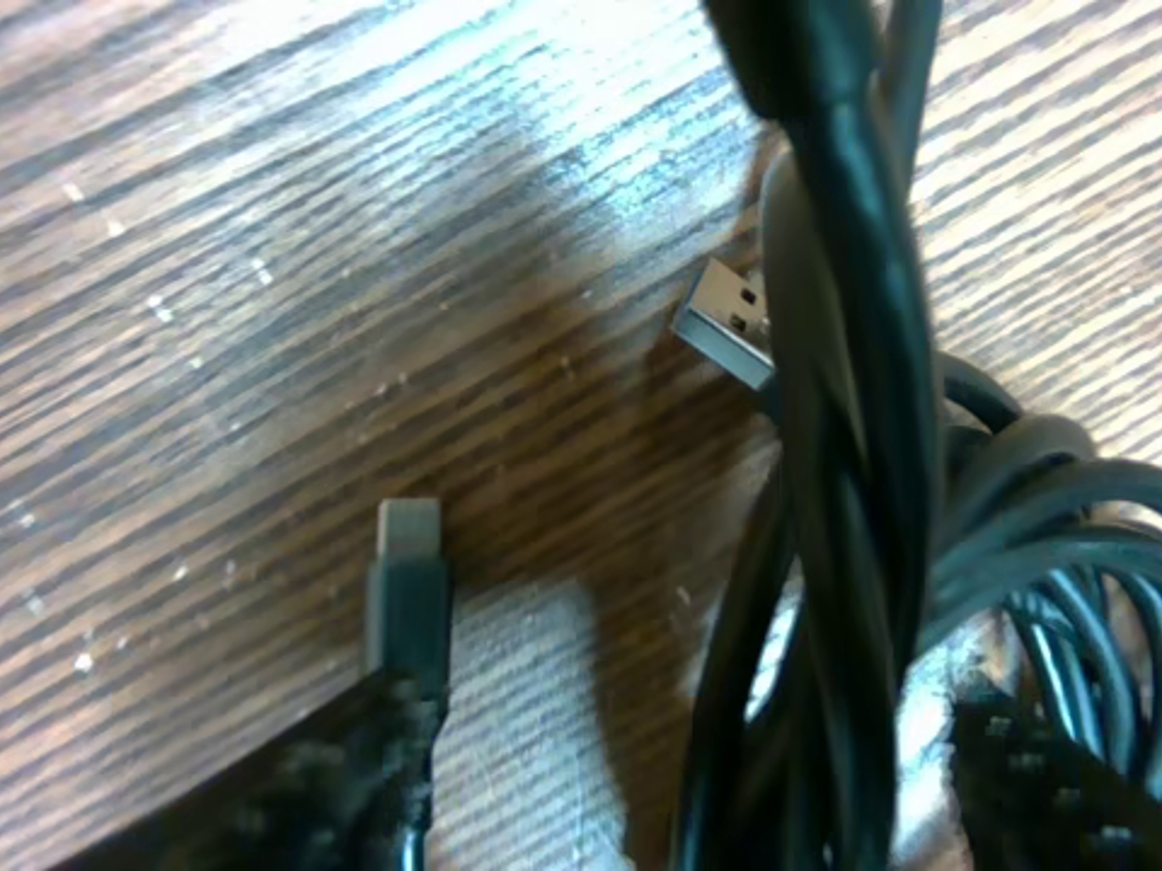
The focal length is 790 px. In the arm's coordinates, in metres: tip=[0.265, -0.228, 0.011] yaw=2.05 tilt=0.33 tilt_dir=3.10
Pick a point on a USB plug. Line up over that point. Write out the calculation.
USB plug: pixel (729, 327)
Where the gripper would land: (686, 714)
Error right in the picture ≈ 0.008 m
Error up in the picture ≈ 0.045 m
Picture right, in the arm's axes = (cos(yaw), sin(yaw)) = (cos(2.05), sin(2.05)) = (-0.461, 0.887)
Picture up, in the arm's axes = (-sin(yaw), cos(yaw)) = (-0.887, -0.461)
Move = error right × picture right + error up × picture up = 0.008 × (-0.461, 0.887) + 0.045 × (-0.887, -0.461) = (-0.044, -0.014) m
New position = tip + move = (0.265, -0.228) + (-0.044, -0.014) = (0.221, -0.242) m
Length of the move = √((-0.044)² + (-0.014)²) = 0.046 m
Already lined up (within 0.02 m)? 0.046 ≥ 0.02, so no
